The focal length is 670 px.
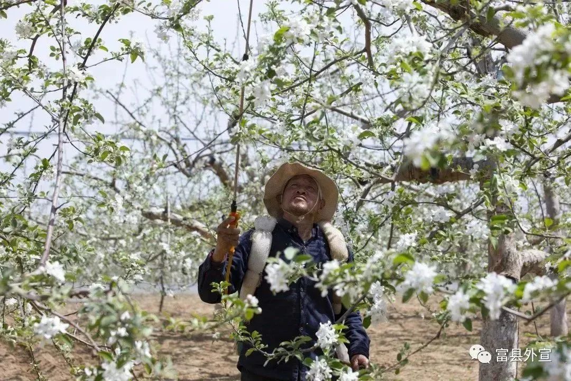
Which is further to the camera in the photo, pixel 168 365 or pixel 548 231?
pixel 548 231

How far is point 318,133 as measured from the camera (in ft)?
8.73

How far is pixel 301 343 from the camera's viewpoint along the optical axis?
256cm

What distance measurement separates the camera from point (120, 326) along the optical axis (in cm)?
175

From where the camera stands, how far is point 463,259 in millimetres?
3271

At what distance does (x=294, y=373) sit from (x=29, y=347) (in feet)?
4.85

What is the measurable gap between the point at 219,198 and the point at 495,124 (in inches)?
222

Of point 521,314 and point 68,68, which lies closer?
point 521,314

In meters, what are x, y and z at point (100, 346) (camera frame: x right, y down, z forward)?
(-0.66, 0.56, 2.40)

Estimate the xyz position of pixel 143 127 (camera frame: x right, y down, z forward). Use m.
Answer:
(-1.46, -0.65, 6.93)

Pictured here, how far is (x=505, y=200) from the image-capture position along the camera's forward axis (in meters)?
2.47

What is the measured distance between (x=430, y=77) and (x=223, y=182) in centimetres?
576

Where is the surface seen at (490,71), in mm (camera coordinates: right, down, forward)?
(1368, -796, 4488)

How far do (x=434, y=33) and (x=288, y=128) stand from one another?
72.2 inches

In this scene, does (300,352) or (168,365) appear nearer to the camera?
(168,365)

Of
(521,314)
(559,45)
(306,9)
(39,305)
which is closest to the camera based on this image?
(559,45)

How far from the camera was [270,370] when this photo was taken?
2.87 metres

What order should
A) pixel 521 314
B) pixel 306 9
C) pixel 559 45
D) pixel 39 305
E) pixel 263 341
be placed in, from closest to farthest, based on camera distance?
pixel 559 45, pixel 521 314, pixel 39 305, pixel 263 341, pixel 306 9

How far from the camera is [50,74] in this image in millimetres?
3289

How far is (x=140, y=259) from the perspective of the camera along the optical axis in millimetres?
3631

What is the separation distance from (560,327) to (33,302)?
6.33m

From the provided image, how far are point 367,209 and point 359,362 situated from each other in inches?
61.8

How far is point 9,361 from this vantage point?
5926mm
